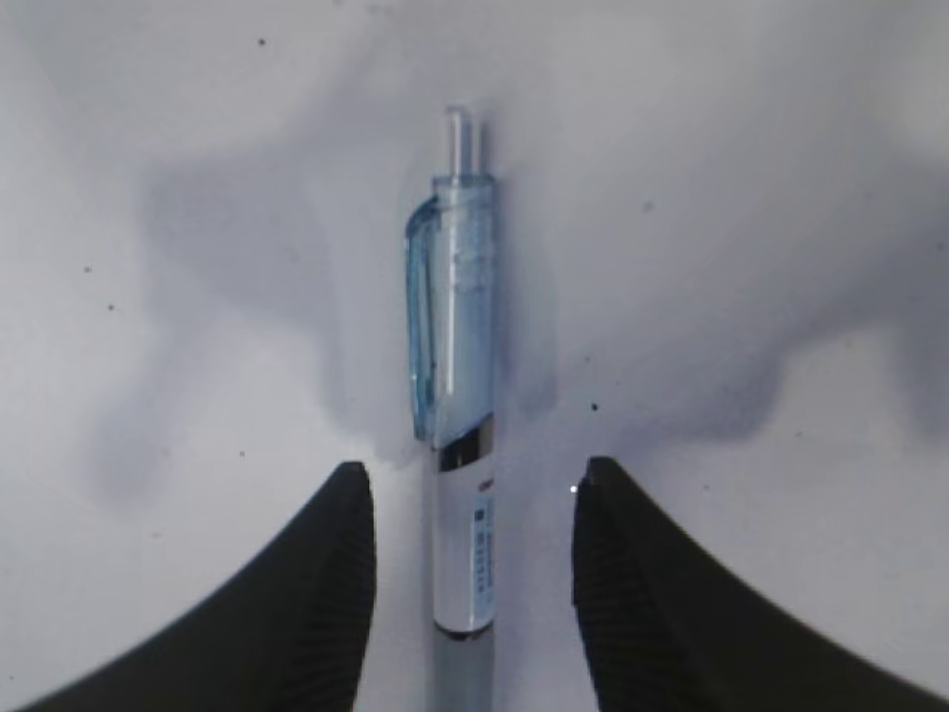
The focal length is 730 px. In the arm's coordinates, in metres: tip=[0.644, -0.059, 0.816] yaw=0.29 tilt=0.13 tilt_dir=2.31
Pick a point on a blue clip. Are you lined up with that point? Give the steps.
Blue clip: pixel (418, 327)
Going straight down, the gripper lands at: (472, 455)
Gap right in the image ≈ -0.009 m
Gap up in the image ≈ 0.022 m
Image right, in the arm's axes = (cos(yaw), sin(yaw)) = (cos(0.29), sin(0.29)) = (0.958, 0.286)
Image up, in the arm's axes = (-sin(yaw), cos(yaw)) = (-0.286, 0.958)
Move = gap right * image right + gap up * image up = -0.009 * (0.958, 0.286) + 0.022 * (-0.286, 0.958) = (-0.015, 0.019) m
Target = tip + move = (0.644, -0.059) + (-0.015, 0.019) = (0.629, -0.040) m
Distance to move = sqrt((-0.015)^2 + 0.019^2) = 0.024 m
Lined up (within 0.02 m)? 0.024 >= 0.02, so no
